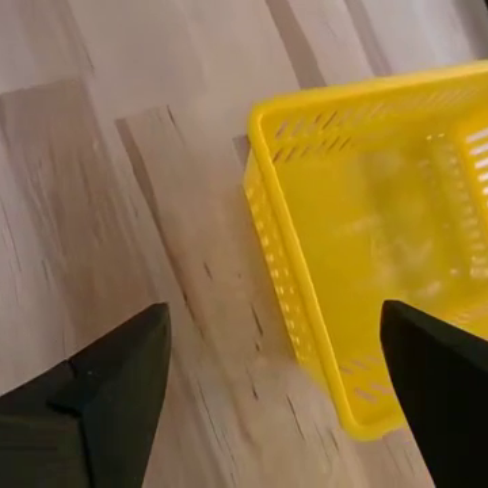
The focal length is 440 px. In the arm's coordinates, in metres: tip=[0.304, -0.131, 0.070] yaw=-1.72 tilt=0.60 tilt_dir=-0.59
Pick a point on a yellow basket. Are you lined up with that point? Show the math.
Yellow basket: at (430, 191)
Going straight down, the gripper lands at: (210, 322)
Offset right in the image ~ 0.116 m
Offset up in the image ~ 0.067 m
Image right, in the arm's axes = (cos(yaw), sin(yaw)) = (cos(-1.72), sin(-1.72)) = (-0.149, -0.989)
Image up, in the arm's axes = (-sin(yaw), cos(yaw)) = (0.989, -0.149)
Move = offset right * image right + offset up * image up = 0.116 * (-0.149, -0.989) + 0.067 * (0.989, -0.149) = (0.049, -0.125) m
Goal = tip + move = (0.304, -0.131) + (0.049, -0.125) = (0.353, -0.256) m
Length of the move = sqrt(0.049**2 + (-0.125)**2) = 0.134 m
Lined up (within 0.02 m)? 0.134 >= 0.02, so no
